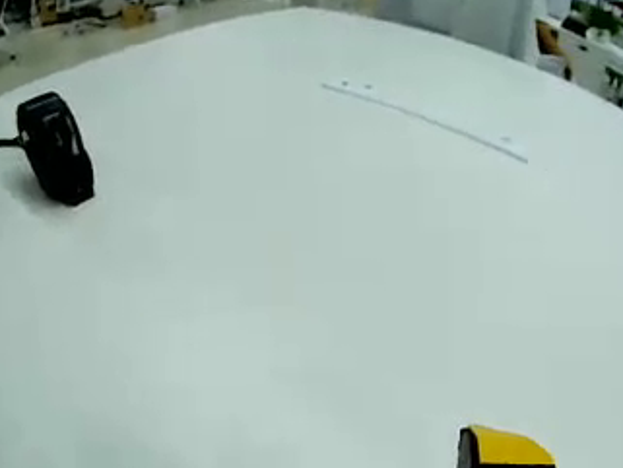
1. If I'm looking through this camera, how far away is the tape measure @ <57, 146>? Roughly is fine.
around 295 mm
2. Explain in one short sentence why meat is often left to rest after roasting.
Resting lets the juices settle back into the meat, so less runs out when it is cut.
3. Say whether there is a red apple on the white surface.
No, there isn't one.
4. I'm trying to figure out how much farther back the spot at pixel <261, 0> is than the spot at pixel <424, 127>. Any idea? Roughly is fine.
around 3432 mm
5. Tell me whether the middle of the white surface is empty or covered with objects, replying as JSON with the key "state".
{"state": "empty"}
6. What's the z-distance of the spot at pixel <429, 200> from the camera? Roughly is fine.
around 364 mm
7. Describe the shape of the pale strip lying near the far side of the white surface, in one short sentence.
It is long, thin and narrow.
